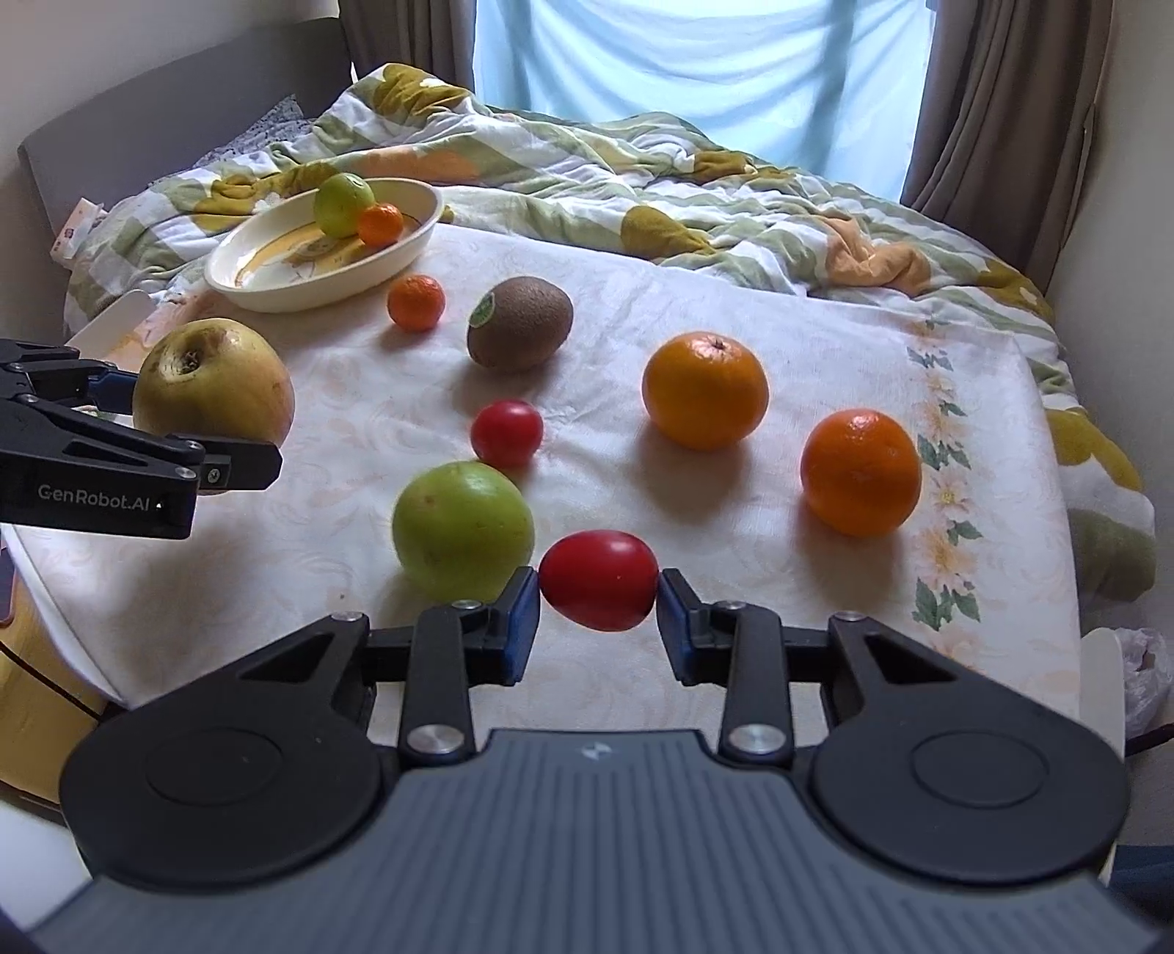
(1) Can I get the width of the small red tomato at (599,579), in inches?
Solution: ~1.2 inches.
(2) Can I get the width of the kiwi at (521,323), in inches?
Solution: ~1.9 inches.
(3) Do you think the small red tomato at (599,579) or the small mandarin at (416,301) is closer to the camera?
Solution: The small red tomato.
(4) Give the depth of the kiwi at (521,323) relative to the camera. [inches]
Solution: ~10.4 inches.
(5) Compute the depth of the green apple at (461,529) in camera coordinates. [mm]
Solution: ~173 millimetres.
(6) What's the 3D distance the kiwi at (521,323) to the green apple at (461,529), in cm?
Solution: ~12.8 centimetres.
